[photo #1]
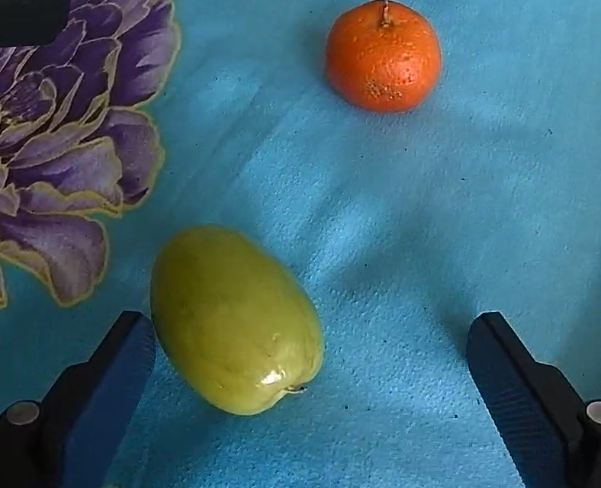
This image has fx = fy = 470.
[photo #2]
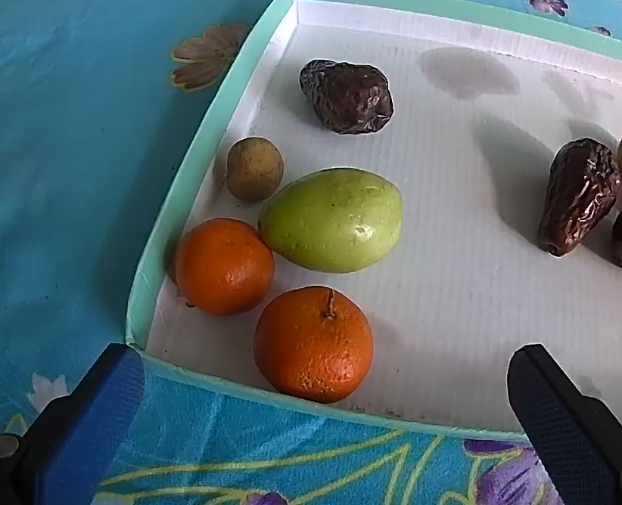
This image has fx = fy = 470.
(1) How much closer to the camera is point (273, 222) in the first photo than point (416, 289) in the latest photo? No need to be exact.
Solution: 4 cm
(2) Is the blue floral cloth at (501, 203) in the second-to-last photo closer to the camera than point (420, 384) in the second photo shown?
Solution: yep
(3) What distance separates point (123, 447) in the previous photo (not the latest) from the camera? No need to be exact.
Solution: 12 cm
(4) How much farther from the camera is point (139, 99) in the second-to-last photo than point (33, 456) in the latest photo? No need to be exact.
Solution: 10 cm
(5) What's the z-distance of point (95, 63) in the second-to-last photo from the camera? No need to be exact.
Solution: 17 cm
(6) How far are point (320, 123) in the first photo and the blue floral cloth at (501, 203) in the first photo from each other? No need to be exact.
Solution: 6 cm
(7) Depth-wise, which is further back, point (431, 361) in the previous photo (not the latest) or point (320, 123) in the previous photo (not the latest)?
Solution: point (320, 123) in the previous photo (not the latest)
